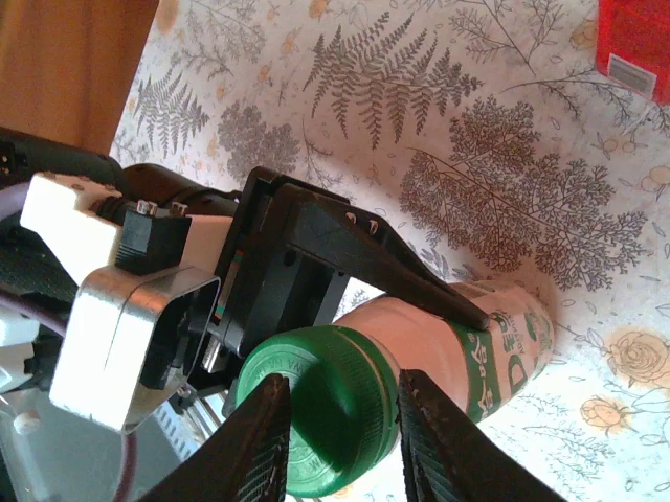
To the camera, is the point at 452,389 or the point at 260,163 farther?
the point at 260,163

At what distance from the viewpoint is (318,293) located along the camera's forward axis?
0.634ft

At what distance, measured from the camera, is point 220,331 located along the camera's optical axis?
0.163 m

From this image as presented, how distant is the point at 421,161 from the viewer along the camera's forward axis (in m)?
0.297

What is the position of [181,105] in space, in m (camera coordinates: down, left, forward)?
(-0.172, 0.178, 0.466)

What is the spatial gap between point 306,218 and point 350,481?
0.089m

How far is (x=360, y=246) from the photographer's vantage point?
146 mm

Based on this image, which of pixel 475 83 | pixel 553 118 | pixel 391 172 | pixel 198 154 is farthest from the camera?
pixel 198 154

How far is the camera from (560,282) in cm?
24.4

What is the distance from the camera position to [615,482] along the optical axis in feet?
0.746

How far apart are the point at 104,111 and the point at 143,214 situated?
597 millimetres

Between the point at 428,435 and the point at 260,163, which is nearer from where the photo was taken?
the point at 428,435

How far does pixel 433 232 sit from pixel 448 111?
0.086 meters

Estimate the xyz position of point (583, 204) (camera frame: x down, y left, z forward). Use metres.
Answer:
(-0.030, -0.145, 0.237)

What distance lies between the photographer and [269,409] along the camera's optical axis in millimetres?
74

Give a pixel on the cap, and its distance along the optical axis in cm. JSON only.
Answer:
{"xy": [335, 418], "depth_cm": 9.1}

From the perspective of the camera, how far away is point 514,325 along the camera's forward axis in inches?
6.81

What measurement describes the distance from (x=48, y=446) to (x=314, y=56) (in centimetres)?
71.4
